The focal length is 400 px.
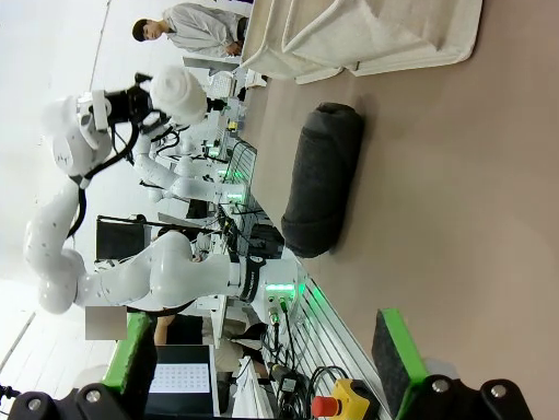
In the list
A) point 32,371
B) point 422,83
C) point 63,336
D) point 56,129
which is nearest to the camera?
point 422,83

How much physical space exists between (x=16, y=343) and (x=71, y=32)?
3.193 metres

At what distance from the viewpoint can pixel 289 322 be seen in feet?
3.433

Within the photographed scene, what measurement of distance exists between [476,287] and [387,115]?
0.824ft

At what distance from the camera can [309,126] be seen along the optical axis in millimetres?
512

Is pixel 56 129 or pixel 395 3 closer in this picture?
pixel 395 3

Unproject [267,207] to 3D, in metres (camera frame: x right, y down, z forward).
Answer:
(-0.030, -0.007, 0.989)

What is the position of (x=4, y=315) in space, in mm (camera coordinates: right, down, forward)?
(-2660, 1012, 3105)

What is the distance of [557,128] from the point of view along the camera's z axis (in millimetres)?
221

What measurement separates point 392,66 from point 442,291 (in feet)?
0.862

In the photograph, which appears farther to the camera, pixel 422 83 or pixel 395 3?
pixel 422 83

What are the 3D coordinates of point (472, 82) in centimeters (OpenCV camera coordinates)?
(17.2, -11.4, 31.4)

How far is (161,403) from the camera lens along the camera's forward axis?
111.9 cm

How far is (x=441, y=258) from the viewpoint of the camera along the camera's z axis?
0.331 metres

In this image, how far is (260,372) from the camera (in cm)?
123.2

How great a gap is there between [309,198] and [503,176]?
0.282 meters

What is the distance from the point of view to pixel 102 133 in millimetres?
768

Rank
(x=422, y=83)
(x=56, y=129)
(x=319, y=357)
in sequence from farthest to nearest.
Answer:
(x=319, y=357) → (x=56, y=129) → (x=422, y=83)

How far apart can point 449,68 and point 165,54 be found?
4.133 metres

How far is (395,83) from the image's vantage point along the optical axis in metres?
0.453

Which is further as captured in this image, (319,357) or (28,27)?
(28,27)

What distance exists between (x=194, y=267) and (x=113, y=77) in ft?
11.819

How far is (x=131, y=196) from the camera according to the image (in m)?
4.266
